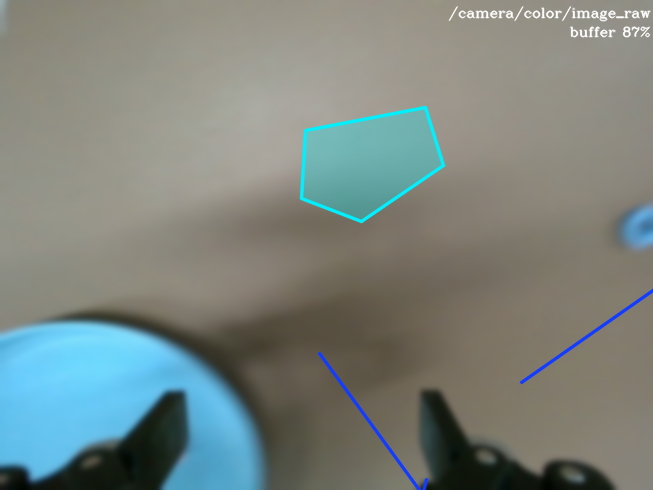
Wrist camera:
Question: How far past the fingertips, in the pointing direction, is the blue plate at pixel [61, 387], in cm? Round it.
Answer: roughly 7 centimetres

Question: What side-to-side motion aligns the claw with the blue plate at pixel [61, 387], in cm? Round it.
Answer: left: 15 centimetres

